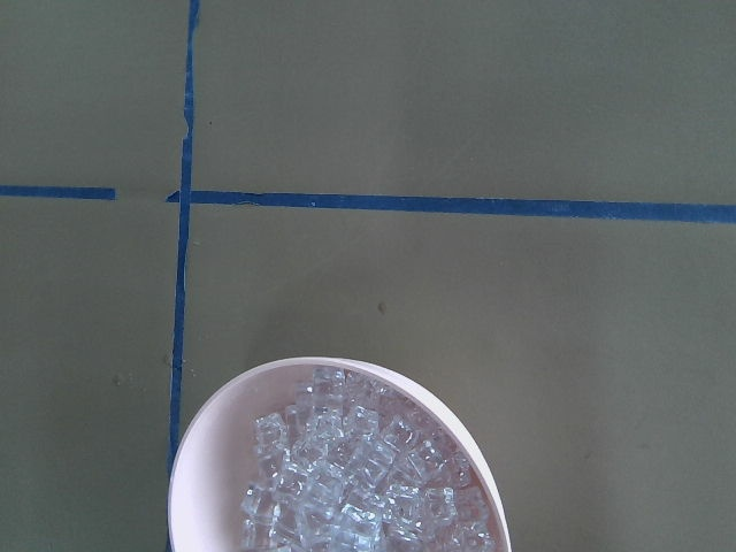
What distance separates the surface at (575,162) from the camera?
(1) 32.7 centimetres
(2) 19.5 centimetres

(1) 32.7 centimetres

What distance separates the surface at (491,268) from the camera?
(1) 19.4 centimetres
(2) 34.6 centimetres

(2) 34.6 centimetres

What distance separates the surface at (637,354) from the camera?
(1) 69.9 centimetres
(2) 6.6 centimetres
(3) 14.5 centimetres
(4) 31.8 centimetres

(4) 31.8 centimetres

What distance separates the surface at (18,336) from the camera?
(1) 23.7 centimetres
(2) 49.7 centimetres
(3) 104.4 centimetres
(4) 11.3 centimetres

(2) 49.7 centimetres

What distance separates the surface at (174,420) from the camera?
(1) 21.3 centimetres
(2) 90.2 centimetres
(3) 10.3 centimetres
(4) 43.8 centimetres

(4) 43.8 centimetres

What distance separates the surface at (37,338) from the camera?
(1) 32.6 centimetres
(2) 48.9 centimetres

(2) 48.9 centimetres

